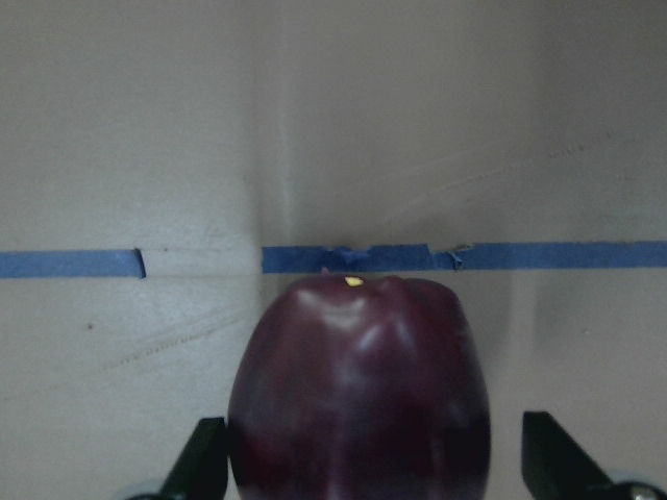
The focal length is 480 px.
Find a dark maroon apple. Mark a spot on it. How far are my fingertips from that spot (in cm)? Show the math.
Where the fingertips would meet: at (371, 424), depth: about 16.0 cm
Dark maroon apple: at (360, 403), depth: about 13.9 cm
Forward = object depth - fingertip depth = 13.9 - 16.0 = -2.1 cm
Right of the fingertips: about -0.5 cm
Down from the fingertips: about -1.4 cm
Total distance = sqrt(forward^2 + right^2 + down^2) = sqrt((-2.1)^2 + (-0.5)^2 + (-1.4)^2) = 2.6 cm
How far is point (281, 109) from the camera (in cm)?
16.1
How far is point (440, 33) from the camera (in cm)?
15.5
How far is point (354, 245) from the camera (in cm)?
17.3
